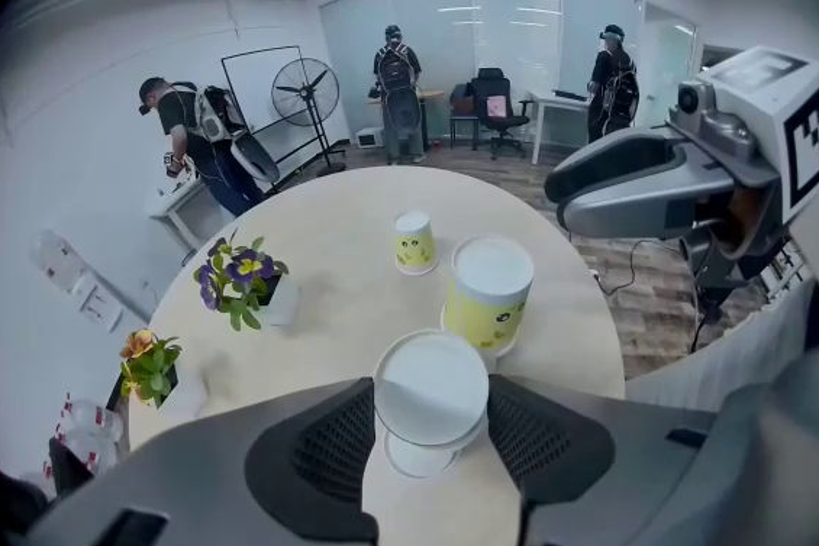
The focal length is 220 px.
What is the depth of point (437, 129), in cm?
285.1
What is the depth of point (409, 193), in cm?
51.4
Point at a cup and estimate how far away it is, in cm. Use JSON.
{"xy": [418, 255], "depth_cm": 31.8}
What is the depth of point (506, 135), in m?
2.528
